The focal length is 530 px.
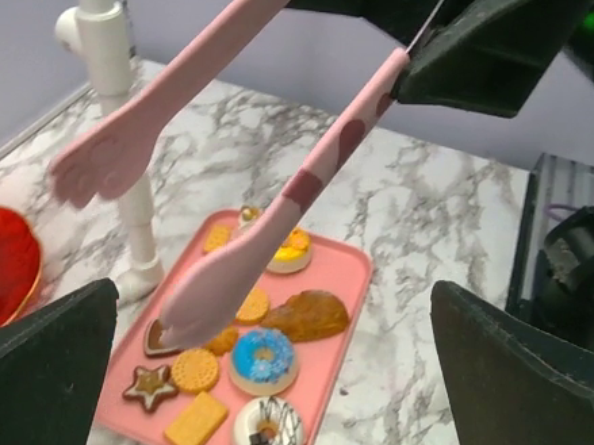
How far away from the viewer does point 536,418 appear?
0.085 m

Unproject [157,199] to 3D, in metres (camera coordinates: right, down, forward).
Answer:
(-0.188, -0.031, 0.717)

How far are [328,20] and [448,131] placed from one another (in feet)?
0.851

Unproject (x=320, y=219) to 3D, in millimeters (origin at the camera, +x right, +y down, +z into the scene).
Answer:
(31, -4, 708)

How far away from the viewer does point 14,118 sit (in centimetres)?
79.3

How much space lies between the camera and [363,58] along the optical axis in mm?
831

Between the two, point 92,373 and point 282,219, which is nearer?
point 92,373

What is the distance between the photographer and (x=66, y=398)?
11.7cm

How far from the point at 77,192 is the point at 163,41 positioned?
846mm

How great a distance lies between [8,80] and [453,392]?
823 millimetres

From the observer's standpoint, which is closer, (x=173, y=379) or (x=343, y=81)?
(x=173, y=379)

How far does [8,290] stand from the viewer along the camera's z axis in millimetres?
600

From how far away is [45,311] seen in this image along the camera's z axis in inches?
4.66

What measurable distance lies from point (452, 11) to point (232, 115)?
0.642 metres

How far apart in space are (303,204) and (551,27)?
0.122m

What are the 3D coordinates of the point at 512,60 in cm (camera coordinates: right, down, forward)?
(8.4, -6.3, 20.7)

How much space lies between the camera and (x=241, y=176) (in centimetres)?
75.9

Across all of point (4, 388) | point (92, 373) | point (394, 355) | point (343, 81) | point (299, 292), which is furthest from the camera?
point (343, 81)

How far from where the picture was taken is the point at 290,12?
2.724 ft

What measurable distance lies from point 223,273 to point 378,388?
420 millimetres

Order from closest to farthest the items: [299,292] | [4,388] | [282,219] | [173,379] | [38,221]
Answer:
[4,388] → [282,219] → [173,379] → [299,292] → [38,221]

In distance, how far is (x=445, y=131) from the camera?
0.859m
